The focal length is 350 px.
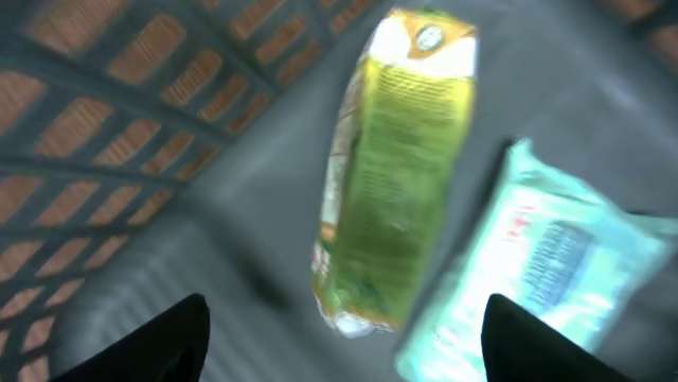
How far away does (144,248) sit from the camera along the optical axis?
0.644ft

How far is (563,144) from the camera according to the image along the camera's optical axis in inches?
6.82

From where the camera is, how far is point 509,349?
7.4cm

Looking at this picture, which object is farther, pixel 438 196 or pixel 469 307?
pixel 469 307

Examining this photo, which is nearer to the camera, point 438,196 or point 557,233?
point 438,196

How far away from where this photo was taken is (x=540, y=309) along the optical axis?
0.161m

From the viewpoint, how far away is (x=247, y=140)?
0.610ft

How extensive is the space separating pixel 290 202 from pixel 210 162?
0.048 metres

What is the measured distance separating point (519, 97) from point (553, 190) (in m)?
0.051

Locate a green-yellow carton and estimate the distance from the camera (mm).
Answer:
[397, 169], 132 mm

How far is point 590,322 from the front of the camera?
15.9 cm

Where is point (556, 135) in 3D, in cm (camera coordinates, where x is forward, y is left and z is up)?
(17.3, -11.0, 2.9)

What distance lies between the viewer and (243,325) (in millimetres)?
201

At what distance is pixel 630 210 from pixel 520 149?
61 millimetres

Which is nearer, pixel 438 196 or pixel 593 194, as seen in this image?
pixel 438 196

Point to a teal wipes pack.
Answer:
[540, 264]

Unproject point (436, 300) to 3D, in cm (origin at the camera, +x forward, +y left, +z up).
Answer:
(18.0, -5.1, -5.7)

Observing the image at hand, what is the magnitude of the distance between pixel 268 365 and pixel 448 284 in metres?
0.113

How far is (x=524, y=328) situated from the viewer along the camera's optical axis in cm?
7.1
